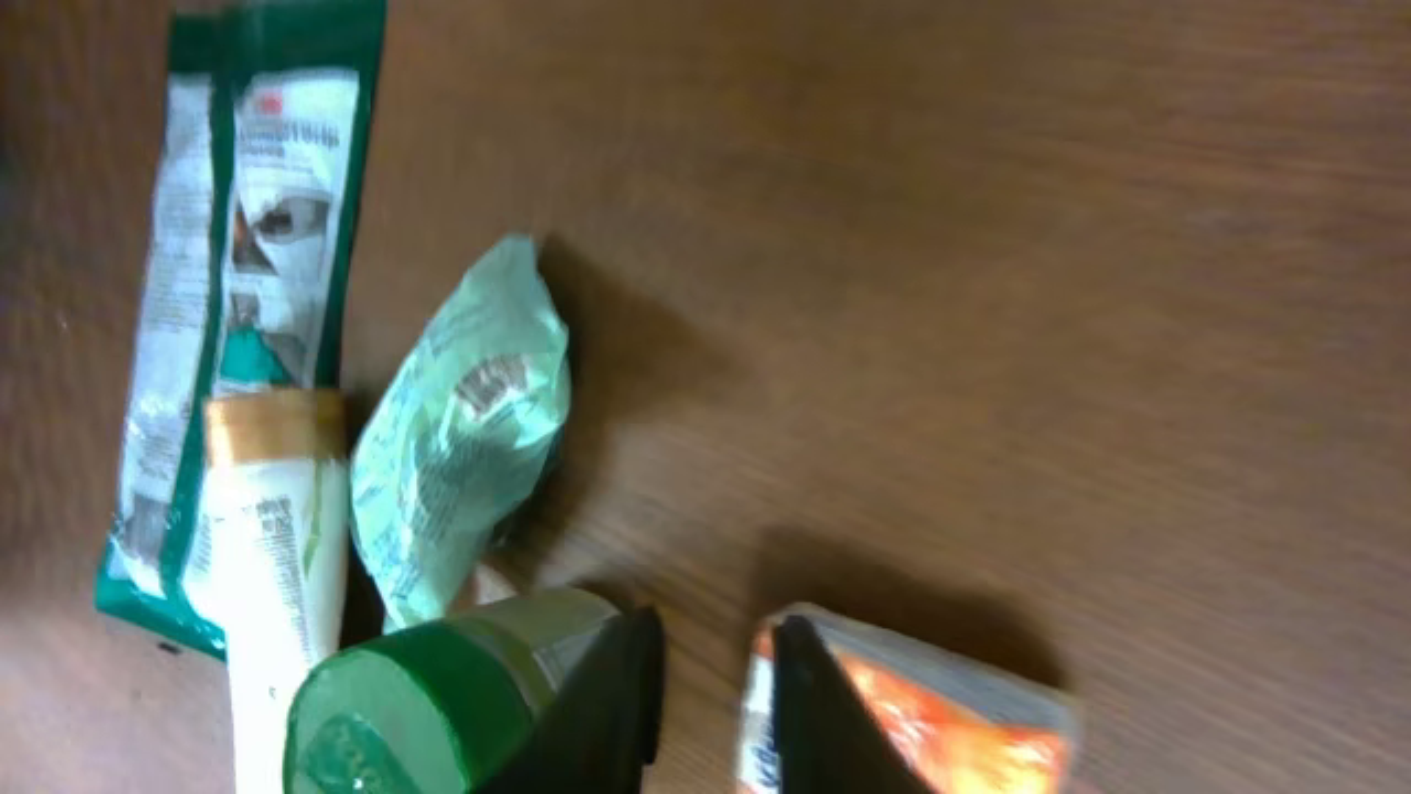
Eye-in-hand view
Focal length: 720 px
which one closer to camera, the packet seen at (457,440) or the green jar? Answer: green jar
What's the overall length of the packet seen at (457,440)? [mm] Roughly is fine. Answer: 114
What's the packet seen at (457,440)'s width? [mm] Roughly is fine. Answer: 60
